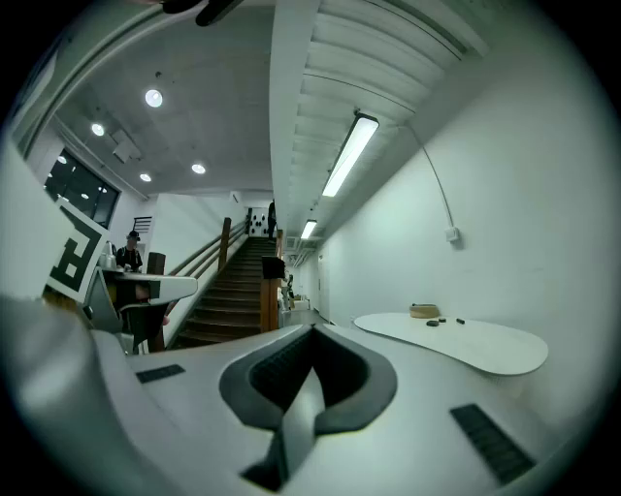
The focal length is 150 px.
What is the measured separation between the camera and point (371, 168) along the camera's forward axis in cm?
189.3

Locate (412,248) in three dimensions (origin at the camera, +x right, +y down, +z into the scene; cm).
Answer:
(94.1, -1.7, 119.9)

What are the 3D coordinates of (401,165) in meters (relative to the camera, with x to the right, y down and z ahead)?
(0.965, -0.918, 1.297)

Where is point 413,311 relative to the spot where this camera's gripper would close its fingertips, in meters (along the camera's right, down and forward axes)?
(0.815, 0.431, 0.861)

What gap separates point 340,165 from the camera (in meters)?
1.437

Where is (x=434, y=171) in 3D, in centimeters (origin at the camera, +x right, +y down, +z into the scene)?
(101.7, -65.1, 91.4)

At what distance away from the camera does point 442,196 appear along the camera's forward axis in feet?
2.840

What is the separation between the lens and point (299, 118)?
1215mm

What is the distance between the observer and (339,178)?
5.451 feet

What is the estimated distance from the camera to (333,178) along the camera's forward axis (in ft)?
5.446

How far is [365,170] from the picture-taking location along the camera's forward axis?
6.457 ft

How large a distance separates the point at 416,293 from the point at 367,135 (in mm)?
1466

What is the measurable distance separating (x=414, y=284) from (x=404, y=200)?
837 millimetres

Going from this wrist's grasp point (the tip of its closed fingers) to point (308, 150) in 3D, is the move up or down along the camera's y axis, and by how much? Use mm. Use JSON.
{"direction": "up", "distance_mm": 1325}

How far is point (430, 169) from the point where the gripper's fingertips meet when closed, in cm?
151.7

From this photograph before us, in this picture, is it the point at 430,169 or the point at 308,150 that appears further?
the point at 308,150

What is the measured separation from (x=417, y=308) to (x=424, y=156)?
1.311 meters

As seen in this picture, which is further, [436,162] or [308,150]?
[308,150]

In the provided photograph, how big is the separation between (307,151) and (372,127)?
0.941m

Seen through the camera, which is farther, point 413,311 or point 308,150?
point 308,150

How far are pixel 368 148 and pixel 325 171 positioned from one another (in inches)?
27.77

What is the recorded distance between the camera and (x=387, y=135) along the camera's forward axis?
4.347ft

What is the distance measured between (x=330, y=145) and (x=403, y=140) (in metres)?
0.847

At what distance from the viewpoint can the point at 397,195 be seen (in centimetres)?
140.0
